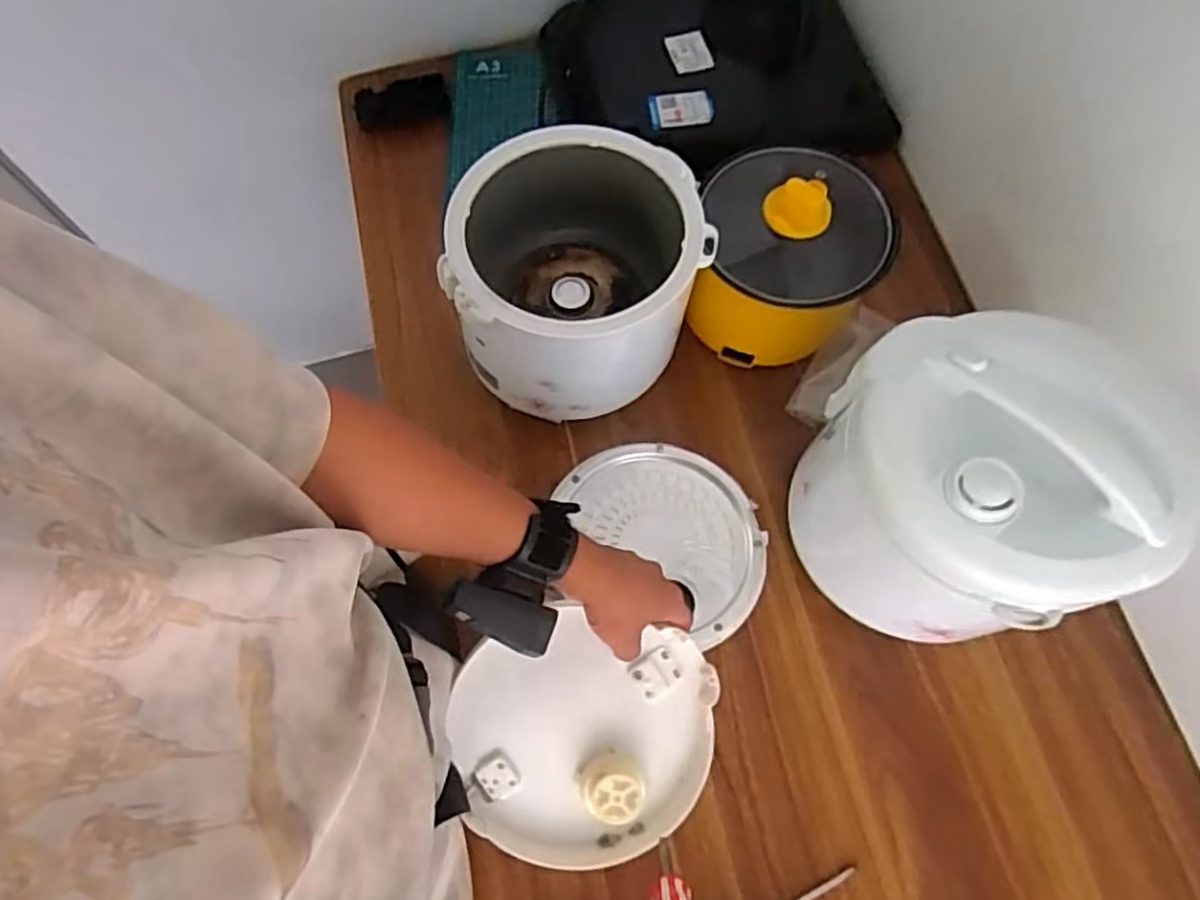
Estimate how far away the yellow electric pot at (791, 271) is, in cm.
66.7
